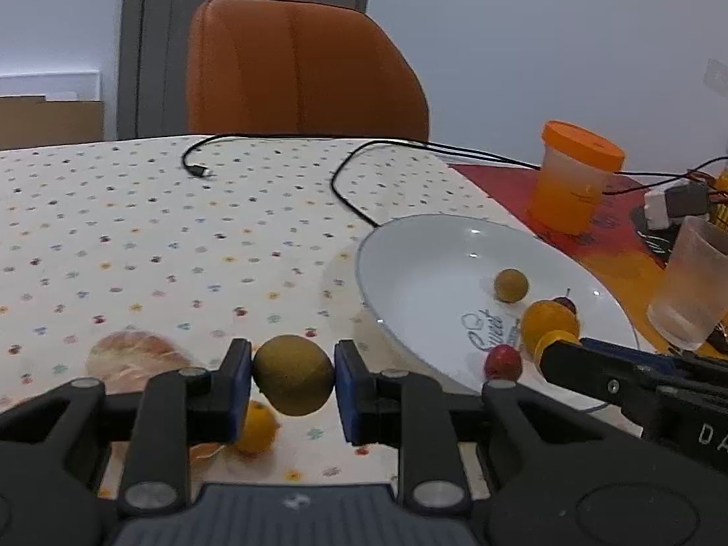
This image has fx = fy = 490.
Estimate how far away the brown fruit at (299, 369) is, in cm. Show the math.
Actual size ~ 2.2 cm
Edges: (265, 396), (324, 351)
Size in the image = sqrt((324 - 265)**2 + (396 - 351)**2) = 74 px
Distance = focal length * actual size / size in the image = 490 * 2.2 / 74 = 14.6 cm
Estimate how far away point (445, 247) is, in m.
0.373
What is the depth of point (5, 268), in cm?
30.3
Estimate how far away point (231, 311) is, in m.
0.306
